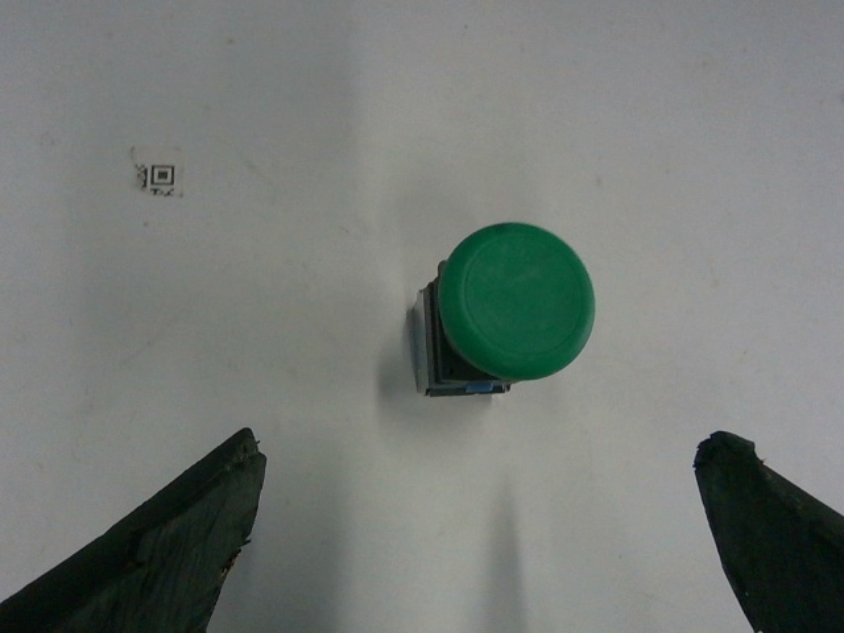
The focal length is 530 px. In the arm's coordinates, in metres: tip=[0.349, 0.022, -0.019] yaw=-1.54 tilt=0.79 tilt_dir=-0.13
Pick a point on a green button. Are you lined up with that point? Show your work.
Green button: at (513, 300)
Going straight down, the gripper lands at: (418, 452)
Gap right in the picture ≈ 0.010 m
Gap up in the picture ≈ 0.032 m
Picture right, in the arm's axes = (cos(yaw), sin(yaw)) = (cos(-1.54), sin(-1.54)) = (0.031, -1.000)
Picture up, in the arm's axes = (-sin(yaw), cos(yaw)) = (1.000, 0.031)
Move = gap right * picture right + gap up * picture up = 0.010 * (0.031, -1.000) + 0.032 * (1.000, 0.031) = (0.032, -0.009) m
Goal = tip + move = (0.349, 0.022) + (0.032, -0.009) = (0.381, 0.013) m
Length of the move = sqrt(0.032^2 + (-0.009)^2) = 0.033 m
Lined up (within 0.02 m)? 0.033 >= 0.02, so no
